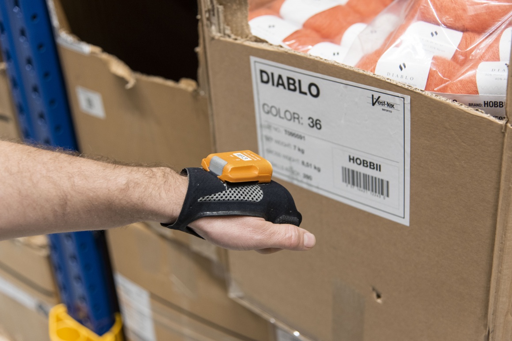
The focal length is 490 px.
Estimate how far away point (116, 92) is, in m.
0.82
